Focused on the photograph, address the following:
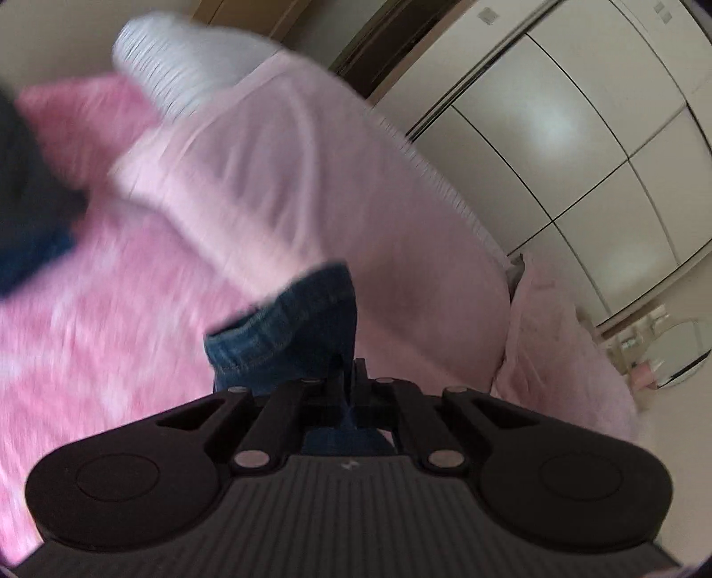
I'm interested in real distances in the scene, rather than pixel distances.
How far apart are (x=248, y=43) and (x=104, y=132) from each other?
373 mm

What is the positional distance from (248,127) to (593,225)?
6.334ft

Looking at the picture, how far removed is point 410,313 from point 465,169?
1555 millimetres

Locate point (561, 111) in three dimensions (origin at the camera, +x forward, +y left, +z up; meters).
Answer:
(1.281, -1.099, 0.887)

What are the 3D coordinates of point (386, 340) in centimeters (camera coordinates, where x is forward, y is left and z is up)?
(41.4, -4.7, -7.3)

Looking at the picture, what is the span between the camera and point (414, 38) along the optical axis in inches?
55.78

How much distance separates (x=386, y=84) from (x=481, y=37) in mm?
577

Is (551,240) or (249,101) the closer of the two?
(249,101)

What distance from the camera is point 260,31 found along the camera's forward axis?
156.3 cm

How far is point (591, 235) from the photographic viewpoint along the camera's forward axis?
1.560 meters

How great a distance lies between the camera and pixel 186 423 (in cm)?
7.4

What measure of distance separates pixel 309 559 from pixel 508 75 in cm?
184.8

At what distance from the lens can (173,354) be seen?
33.3 cm

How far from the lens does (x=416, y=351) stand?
42.6cm

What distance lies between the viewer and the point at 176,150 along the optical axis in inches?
13.46

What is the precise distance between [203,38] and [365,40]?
234.6cm

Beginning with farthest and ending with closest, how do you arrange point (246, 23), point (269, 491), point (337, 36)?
point (337, 36), point (246, 23), point (269, 491)

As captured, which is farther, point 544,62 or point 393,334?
point 544,62

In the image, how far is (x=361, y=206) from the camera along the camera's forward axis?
17.54 inches

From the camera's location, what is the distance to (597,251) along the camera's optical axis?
158.7 centimetres

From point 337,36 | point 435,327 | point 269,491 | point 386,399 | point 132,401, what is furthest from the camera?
point 337,36

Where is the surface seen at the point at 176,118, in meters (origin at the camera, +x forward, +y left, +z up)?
(0.347, 0.222, 0.212)
